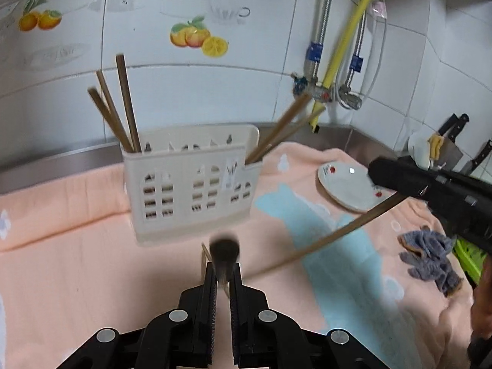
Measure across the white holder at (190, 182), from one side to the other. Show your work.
Actual size ≈ 15.4 cm
Opposite edges: (187, 126), (204, 232)
Size in pixels = √((204 − 187)² + (232 − 126)²) = 107 px
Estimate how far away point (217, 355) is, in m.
0.214
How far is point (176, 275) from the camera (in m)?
0.288
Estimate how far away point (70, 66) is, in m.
0.220
